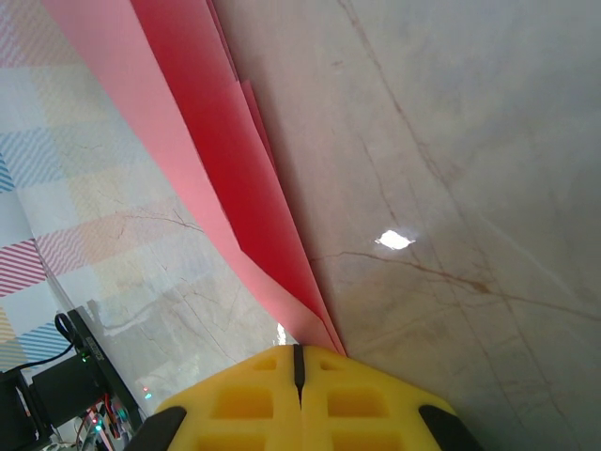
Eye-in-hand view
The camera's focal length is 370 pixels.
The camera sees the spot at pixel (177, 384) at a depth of 211 mm.
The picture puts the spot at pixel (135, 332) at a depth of 244 mm.
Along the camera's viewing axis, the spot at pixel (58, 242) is 383 mm out.
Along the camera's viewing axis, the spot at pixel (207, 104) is 80 mm out.
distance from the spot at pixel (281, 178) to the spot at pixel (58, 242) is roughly 392 mm
